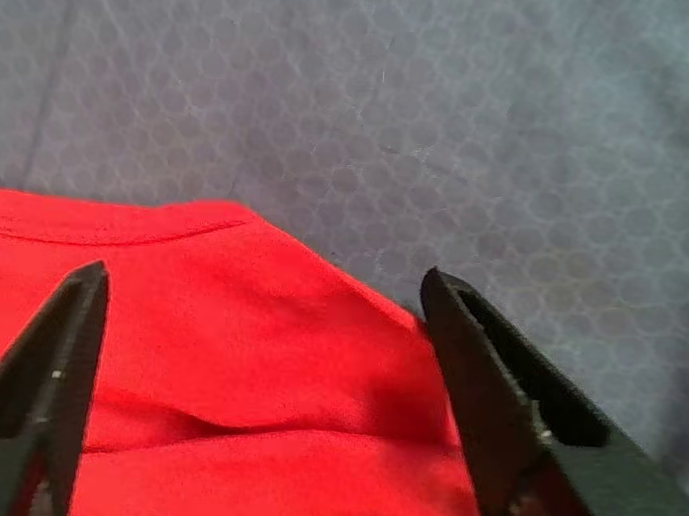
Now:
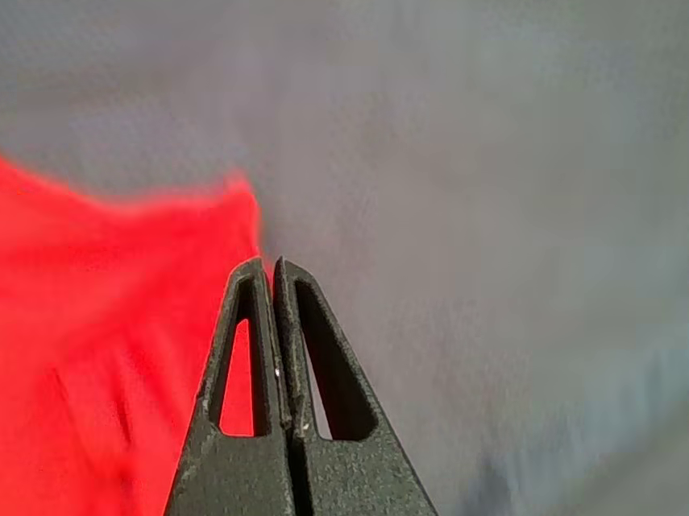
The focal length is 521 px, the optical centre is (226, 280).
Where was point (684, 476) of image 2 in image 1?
out of view
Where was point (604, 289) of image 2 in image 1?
out of view
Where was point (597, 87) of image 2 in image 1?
out of view
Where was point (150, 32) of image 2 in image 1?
out of view
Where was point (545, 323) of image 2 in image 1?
out of view
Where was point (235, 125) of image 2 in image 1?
out of view
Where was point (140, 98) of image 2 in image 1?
out of view
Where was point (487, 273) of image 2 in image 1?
out of view
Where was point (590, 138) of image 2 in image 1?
out of view
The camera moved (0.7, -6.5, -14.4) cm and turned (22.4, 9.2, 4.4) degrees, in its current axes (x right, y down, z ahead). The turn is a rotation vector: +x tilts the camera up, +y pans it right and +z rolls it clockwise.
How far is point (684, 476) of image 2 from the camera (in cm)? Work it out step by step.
In image 1: out of view, so can't triangulate
Depth ≈ 24.0 cm
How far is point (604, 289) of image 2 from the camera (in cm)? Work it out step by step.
In image 1: out of view, so can't triangulate
Depth ≈ 26.4 cm
